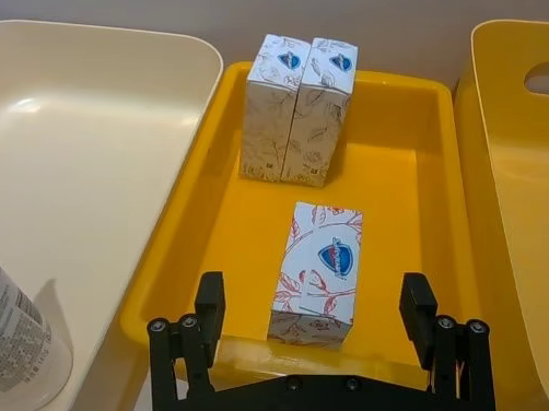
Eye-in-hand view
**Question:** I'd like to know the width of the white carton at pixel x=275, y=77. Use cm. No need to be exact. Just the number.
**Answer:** 3

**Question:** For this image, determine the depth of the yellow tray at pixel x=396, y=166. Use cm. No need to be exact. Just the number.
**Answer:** 38

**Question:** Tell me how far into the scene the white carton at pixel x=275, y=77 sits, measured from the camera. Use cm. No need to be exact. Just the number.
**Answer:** 29

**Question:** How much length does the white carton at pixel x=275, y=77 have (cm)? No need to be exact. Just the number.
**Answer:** 11

